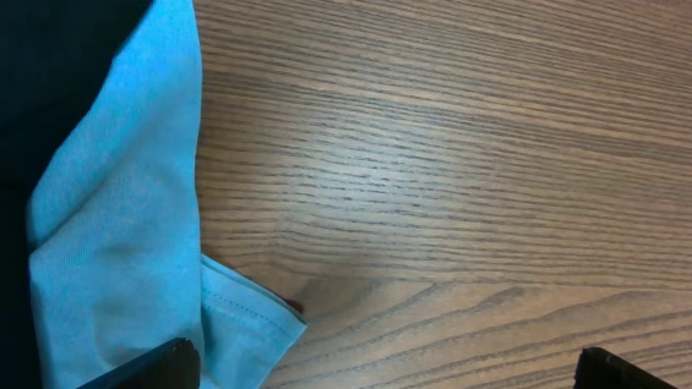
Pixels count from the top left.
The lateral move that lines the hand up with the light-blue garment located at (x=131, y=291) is 105 mm left.
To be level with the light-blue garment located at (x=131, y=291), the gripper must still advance 61 mm.
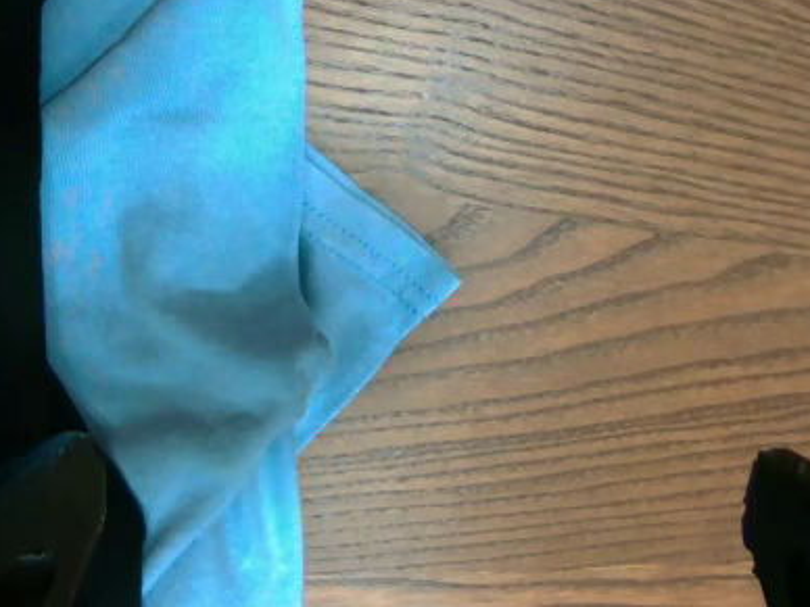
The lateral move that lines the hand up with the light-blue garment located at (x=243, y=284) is 44 mm left.
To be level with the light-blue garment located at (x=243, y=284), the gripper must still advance 71 mm.
